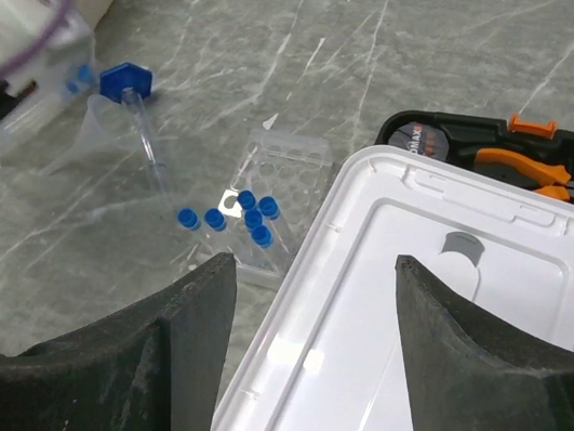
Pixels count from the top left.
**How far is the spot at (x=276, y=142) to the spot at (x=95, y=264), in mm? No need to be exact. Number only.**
202

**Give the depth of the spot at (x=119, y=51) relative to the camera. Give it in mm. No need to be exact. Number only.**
569

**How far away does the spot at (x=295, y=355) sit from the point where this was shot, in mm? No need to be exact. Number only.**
334

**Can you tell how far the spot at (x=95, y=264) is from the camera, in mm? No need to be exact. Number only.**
448

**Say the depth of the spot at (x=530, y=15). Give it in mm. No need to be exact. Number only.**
474

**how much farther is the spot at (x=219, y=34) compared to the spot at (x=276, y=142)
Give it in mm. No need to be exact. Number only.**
88

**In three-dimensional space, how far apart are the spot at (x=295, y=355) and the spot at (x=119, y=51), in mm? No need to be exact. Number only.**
427

